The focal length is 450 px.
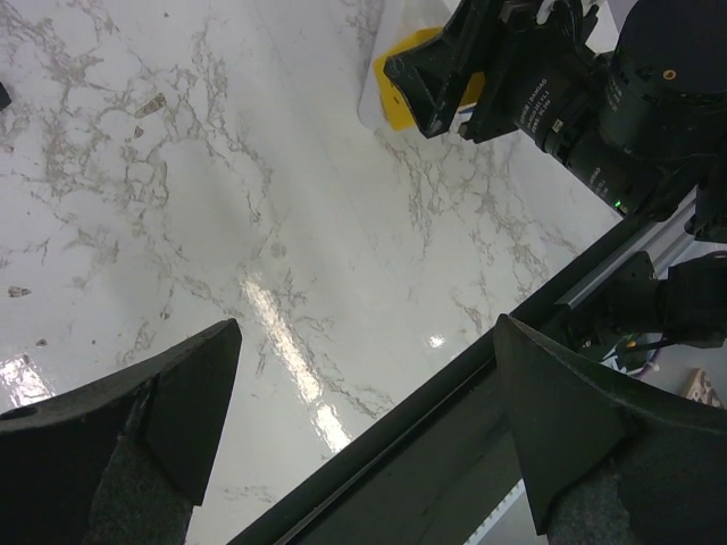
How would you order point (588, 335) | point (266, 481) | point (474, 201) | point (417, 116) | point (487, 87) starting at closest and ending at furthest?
point (487, 87) → point (417, 116) → point (266, 481) → point (474, 201) → point (588, 335)

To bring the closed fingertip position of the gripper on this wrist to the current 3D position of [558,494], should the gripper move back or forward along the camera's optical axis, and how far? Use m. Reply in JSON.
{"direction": "back", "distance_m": 0.050}

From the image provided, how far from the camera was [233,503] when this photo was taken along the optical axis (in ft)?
1.041

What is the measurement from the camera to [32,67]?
0.912 feet

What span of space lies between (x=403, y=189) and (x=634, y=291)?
0.306 m

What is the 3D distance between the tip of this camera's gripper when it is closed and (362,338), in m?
0.234

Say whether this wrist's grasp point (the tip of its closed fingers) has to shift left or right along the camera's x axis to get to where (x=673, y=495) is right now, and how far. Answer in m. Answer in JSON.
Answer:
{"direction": "right", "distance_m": 0.044}

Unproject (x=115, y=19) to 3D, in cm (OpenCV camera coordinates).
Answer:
(-17.6, -17.5, 30.3)

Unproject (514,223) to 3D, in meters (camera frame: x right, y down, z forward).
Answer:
(0.156, -0.055, 0.483)

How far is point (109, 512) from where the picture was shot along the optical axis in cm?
7.7

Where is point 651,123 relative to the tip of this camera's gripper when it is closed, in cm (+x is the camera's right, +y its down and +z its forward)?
(12.2, -8.3, 3.9)

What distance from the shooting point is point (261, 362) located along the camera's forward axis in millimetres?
335

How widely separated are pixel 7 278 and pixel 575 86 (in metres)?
0.348

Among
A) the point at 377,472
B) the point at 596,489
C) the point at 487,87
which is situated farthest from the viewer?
the point at 377,472

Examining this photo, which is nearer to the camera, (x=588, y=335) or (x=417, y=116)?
(x=417, y=116)

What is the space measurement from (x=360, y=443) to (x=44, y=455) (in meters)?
0.335

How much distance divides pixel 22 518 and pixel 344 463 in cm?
32.9

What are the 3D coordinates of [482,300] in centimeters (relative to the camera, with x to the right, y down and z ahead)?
(11.4, 2.7, 45.1)

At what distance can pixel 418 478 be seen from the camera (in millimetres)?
392

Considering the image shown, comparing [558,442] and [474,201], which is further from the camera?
[474,201]

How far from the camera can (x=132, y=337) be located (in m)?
0.294

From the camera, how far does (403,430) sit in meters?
0.398

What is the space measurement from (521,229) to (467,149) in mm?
109

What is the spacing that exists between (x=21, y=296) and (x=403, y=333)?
280mm

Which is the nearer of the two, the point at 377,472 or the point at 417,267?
the point at 377,472

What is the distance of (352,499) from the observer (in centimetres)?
36.1

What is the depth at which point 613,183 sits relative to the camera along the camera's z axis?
24.0 centimetres
